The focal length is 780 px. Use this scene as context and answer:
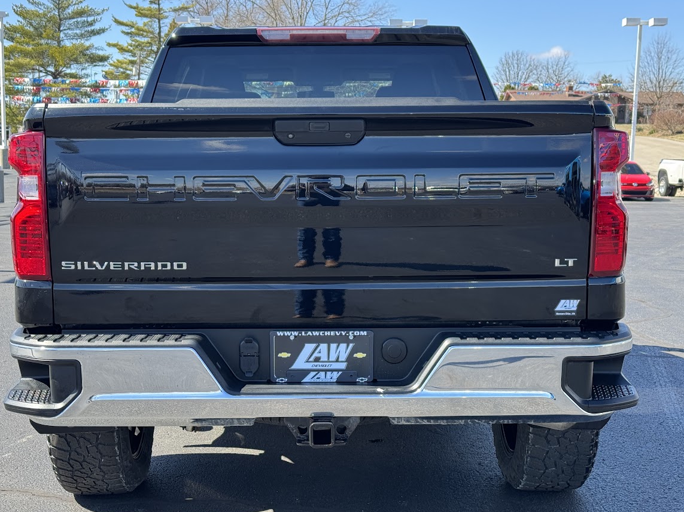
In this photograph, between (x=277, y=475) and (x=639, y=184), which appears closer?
(x=277, y=475)

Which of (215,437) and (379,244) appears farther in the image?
(215,437)

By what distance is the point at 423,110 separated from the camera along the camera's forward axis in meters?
2.83

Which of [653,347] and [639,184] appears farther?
[639,184]

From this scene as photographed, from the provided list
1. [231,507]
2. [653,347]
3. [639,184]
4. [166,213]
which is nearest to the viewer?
[166,213]

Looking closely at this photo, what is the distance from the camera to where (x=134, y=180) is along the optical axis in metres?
2.81

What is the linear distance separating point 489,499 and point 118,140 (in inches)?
92.7

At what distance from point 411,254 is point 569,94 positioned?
48.1 meters

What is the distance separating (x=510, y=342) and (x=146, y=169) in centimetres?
145

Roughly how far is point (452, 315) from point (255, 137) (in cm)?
98

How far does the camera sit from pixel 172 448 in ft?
14.3

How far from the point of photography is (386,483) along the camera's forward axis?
3.88 metres

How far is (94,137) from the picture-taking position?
2.81m

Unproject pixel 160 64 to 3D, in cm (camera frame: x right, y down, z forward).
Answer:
(-100, -106, 429)

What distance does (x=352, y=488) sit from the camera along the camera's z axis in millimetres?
3818

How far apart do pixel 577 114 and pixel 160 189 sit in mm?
1539

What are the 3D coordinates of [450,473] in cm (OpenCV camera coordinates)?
(56, 112, 403)

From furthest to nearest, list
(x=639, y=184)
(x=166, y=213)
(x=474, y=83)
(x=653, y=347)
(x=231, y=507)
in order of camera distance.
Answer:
(x=639, y=184) > (x=653, y=347) > (x=474, y=83) > (x=231, y=507) > (x=166, y=213)

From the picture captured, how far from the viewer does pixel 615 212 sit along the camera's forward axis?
291 centimetres

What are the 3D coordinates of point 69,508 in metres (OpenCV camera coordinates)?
(-1.26, 1.17, 3.58)

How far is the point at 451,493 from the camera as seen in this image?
3775mm

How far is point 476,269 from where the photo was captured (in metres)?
2.89

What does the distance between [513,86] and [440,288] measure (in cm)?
7376
